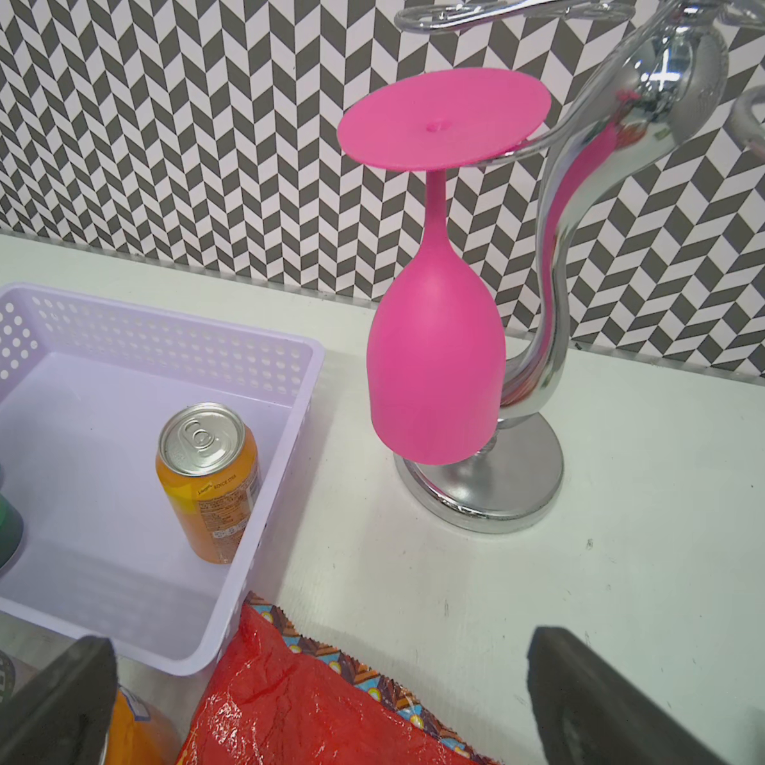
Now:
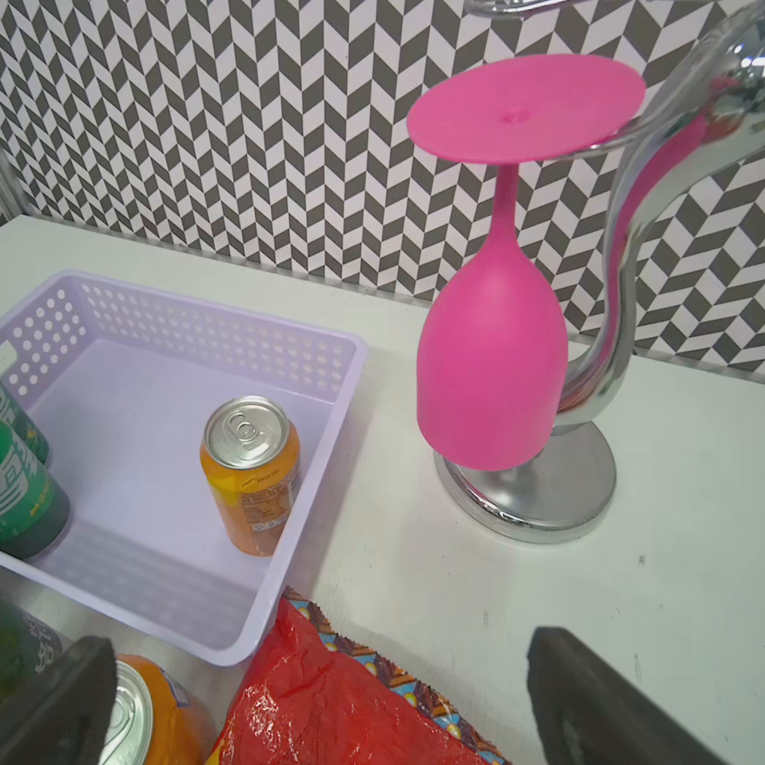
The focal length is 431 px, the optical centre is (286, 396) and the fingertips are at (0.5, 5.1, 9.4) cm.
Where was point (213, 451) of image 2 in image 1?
[168, 460]
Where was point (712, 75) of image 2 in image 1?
[615, 89]
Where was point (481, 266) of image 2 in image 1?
[418, 270]
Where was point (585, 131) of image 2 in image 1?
[498, 141]
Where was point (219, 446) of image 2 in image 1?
[174, 454]
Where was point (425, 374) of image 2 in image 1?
[374, 375]
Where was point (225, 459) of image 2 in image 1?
[181, 467]
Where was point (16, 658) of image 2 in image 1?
out of view
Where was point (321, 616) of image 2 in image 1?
[285, 619]
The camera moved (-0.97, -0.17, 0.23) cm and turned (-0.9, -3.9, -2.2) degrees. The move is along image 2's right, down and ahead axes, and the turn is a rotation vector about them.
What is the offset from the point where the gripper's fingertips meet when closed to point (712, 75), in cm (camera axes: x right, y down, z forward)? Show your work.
Match in image 1: (615, 89)
Lens distortion: small
With the camera's turn undone = (615, 89) rotated by (0.9, 3.9, 2.2) degrees = (681, 75)
Disparity in x = 681 - 712 = -31 px
Pixels from centre = 681 - 286 = 395 px
Depth = (focal length * move right - pixels from centre * move ahead) / disparity = (431 * (-0.97) - 395 * 0.23) / (-31) = (-418.07 - 90.85) / (-31) = -508.92 / (-31) = 16.4 cm
Right of the camera: about 16.2 cm
Down from the camera: about -11.5 cm
Offset = (right, down, depth) - fingertips = (16.2, -11.5, 16.4) - (0.5, 5.1, 9.4) = (15.7, -16.6, 7.0) cm
Between the fingers? no
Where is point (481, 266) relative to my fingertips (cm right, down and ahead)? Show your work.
Match in image 1: (418, 270)
Lens distortion: small
With the camera's turn undone = (418, 270) rotated by (0.9, 3.9, 2.2) degrees = (457, 265)
Disparity in x = 457 - 481 = -24 px
Pixels from centre = 457 - 286 = 171 px
Depth = (focal length * move right - pixels from centre * move ahead) / disparity = (431 * (-0.97) - 171 * 0.23) / (-24) = (-418.07 - 39.33) / (-24) = -457.4 / (-24) = 19.1 cm
Right of the camera: about 8.6 cm
Down from the camera: about -5.4 cm
Offset = (right, down, depth) - fingertips = (8.6, -5.4, 19.1) - (0.5, 5.1, 9.4) = (8.1, -10.5, 9.7) cm
Between the fingers? no
